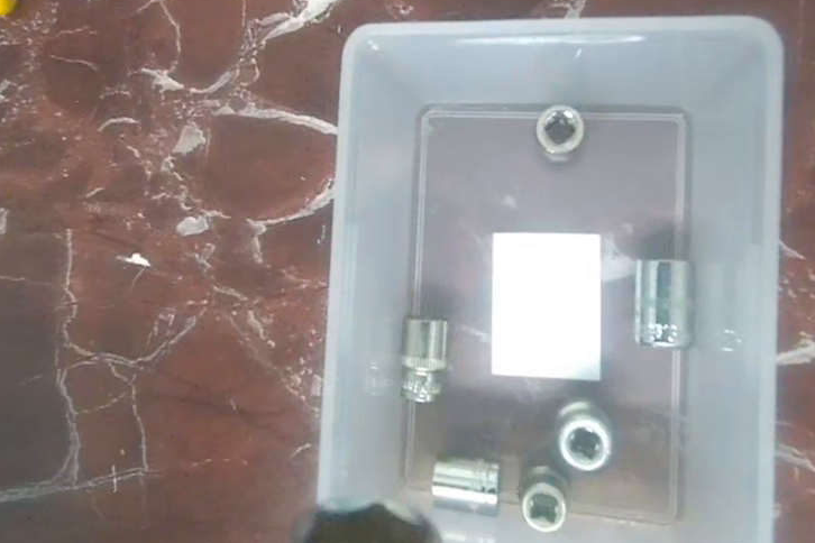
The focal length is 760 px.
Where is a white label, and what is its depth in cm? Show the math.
Location: (543, 261)
Endpoints: (492, 306), (601, 307)
Span in pixels = √((601 - 492)² + (307 - 306)²) = 109 px
Actual span ≈ 3.6 cm
Distance from the camera = focal length · actual span / span in pixels = 760 · 3.6 / 109 = 25.1 cm
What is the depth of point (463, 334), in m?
0.27
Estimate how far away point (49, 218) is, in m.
0.31
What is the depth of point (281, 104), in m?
0.29
